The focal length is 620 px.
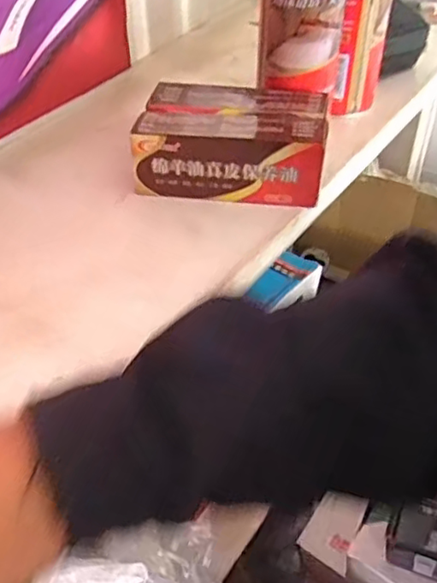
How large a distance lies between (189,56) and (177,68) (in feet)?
0.07

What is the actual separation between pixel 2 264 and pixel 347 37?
0.32 metres

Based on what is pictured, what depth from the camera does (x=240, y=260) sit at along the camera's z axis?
429 millimetres

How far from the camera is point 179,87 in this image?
0.50m

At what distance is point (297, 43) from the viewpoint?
46.4cm

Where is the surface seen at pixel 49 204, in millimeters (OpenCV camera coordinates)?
(-134, -69, 477)

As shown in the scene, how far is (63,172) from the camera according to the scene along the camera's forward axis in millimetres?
504

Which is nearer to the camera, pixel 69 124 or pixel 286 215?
pixel 286 215

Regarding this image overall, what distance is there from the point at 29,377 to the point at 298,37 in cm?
30.9

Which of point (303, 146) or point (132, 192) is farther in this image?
point (132, 192)

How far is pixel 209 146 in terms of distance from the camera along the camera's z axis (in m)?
0.45

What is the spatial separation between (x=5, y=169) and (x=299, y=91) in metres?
0.25

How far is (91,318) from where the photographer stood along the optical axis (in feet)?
1.28

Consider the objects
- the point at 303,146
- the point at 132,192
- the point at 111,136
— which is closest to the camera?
the point at 303,146

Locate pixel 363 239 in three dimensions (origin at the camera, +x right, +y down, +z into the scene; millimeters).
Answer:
(179, -66, 804)

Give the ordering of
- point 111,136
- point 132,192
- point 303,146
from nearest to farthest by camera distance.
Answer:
1. point 303,146
2. point 132,192
3. point 111,136

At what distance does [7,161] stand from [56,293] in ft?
0.58

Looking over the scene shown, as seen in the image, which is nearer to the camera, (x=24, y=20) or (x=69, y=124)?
(x=24, y=20)

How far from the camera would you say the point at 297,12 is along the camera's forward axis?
446 millimetres

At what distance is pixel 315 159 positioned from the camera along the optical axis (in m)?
0.44

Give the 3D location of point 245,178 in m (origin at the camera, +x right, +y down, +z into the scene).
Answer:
(0.019, -0.084, 0.462)

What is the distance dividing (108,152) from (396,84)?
0.27 meters

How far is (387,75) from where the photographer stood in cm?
57.2
